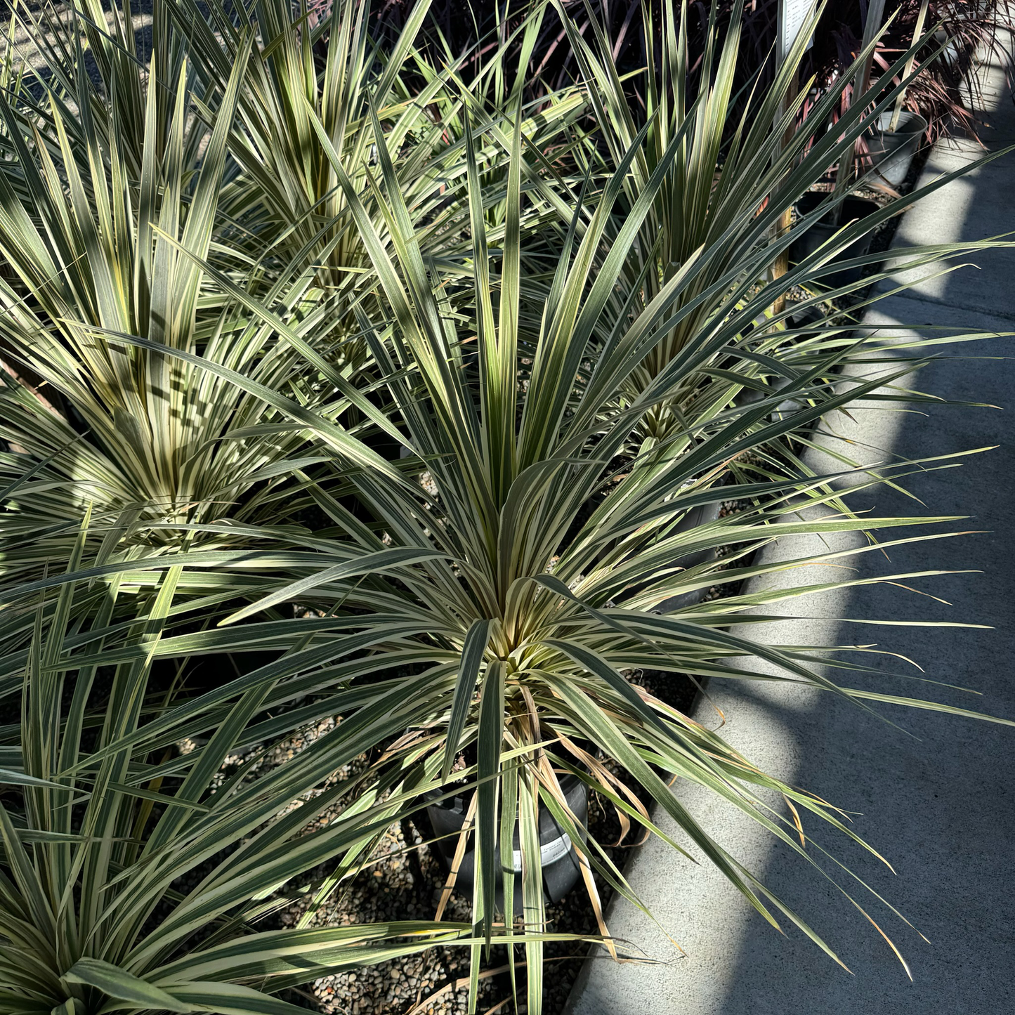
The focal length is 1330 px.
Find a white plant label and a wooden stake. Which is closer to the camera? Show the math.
White plant label: at (546, 852), depth ~ 201.6 cm
Wooden stake: at (788, 212), depth ~ 291.4 cm
Comparison: 201.6 < 291.4
Closer: white plant label
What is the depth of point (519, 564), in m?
1.916
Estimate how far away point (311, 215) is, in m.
2.576
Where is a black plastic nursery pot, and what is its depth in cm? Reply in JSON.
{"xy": [548, 841], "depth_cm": 201.5}
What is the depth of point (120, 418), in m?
2.082
